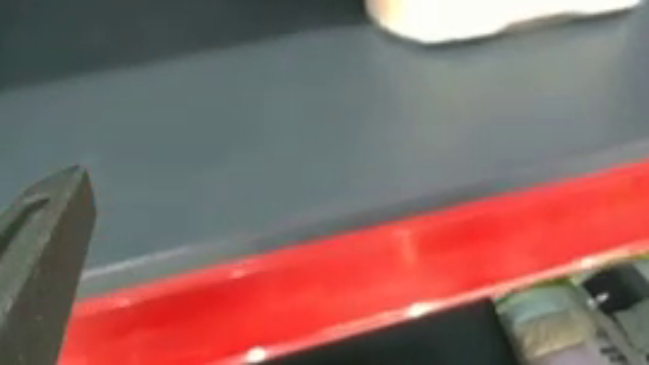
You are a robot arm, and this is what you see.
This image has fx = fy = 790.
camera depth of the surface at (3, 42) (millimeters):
413
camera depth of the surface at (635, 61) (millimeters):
384
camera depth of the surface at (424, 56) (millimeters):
392
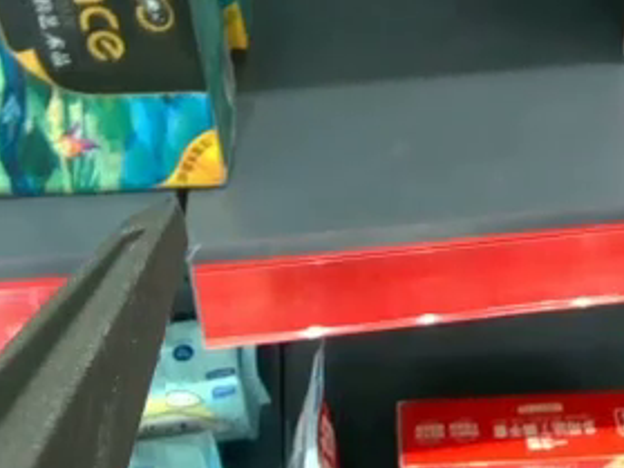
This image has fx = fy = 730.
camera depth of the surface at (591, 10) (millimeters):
498
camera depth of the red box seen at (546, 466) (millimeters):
569
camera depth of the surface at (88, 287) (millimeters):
111
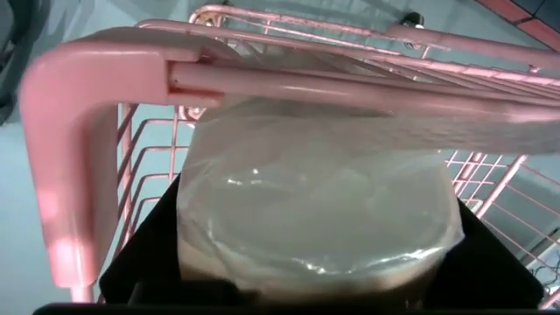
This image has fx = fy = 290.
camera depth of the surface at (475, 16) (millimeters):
807
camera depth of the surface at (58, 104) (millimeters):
67
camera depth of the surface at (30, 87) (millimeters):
64
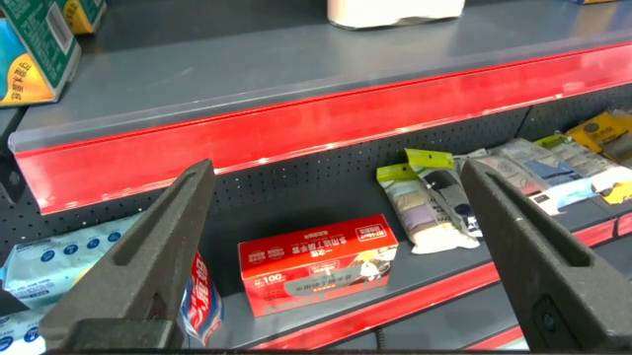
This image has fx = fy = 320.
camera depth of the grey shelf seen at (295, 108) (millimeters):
228
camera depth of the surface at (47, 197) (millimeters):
202
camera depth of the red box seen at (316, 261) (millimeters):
474
